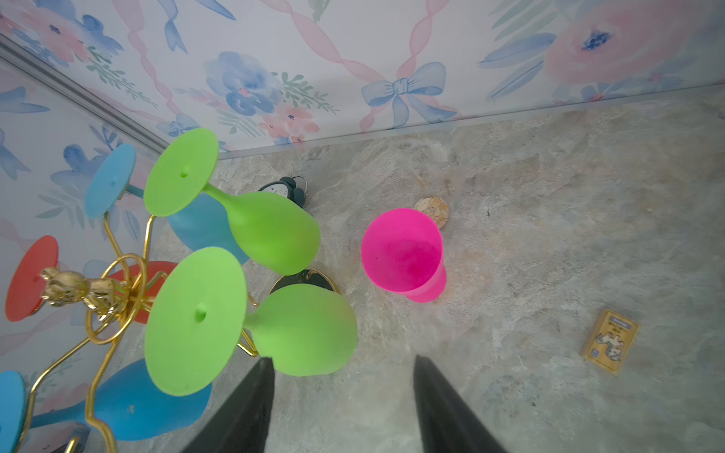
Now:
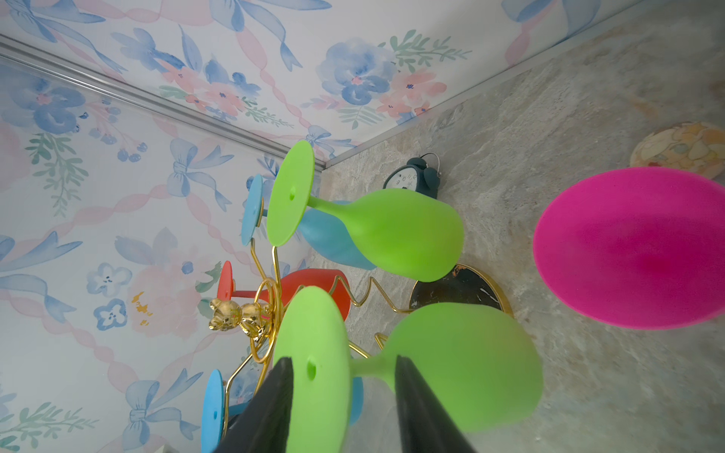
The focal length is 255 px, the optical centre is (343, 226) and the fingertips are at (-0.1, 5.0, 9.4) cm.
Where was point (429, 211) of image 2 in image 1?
[300, 217]
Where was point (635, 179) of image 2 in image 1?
[413, 217]
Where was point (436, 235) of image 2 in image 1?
[300, 236]
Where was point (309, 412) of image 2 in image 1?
[196, 344]
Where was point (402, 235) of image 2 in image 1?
[275, 231]
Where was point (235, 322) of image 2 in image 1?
[78, 296]
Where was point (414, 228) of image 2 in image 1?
[285, 227]
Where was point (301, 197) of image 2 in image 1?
[198, 177]
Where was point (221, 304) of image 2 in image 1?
[59, 274]
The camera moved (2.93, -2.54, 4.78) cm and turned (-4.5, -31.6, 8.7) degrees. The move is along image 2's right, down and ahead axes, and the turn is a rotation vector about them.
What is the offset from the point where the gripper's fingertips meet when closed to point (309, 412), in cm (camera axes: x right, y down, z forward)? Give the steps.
Match in image 1: (196, 344)
Lens distortion: small
Without the rotation = (196, 344) rotated by (4.5, 31.6, -8.7) degrees = (366, 316)
Disparity in y = 316 - 412 = -96 px
Pixels from centre = 316 - 226 = 90 px
Depth = (focal length * move down - pixels from centre * move ahead) / disparity = (255 * (-2.54) - 90 * 4.78) / (-96) = (-647.7 - 430.2) / (-96) = -1077.9 / (-96) = 11.2 cm
Right of the camera: about -1.4 cm
Down from the camera: about 7.7 cm
Offset = (right, down, depth) - fingertips = (-1.4, 7.7, 11.2) - (-0.1, 5.0, 9.4) = (-1.3, 2.7, 1.8) cm
Would closing now pinch that exact spot? no
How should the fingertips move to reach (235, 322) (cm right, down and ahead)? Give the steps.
Match in image 1: (78, 296)
Lens distortion: small
Without the rotation = (78, 296) rotated by (4.5, 31.6, -8.7) degrees = (286, 277)
Disparity in x = 286 - 235 = 51 px
Pixels from centre = 286 - 343 = -57 px
Depth = (focal length * move right - pixels from centre * move ahead) / disparity = (255 * 2.93 - (-57) * 4.78) / 51 = (747.15 - (-272.46)) / 51 = 1019.61 / 51 = 20.0 cm
Right of the camera: about -8.5 cm
Down from the camera: about 7.1 cm
Offset = (right, down, depth) - fingertips = (-8.5, 7.1, 20.0) - (-0.1, 5.0, 9.4) = (-8.4, 2.1, 10.6) cm
Would closing now pinch that exact spot? no
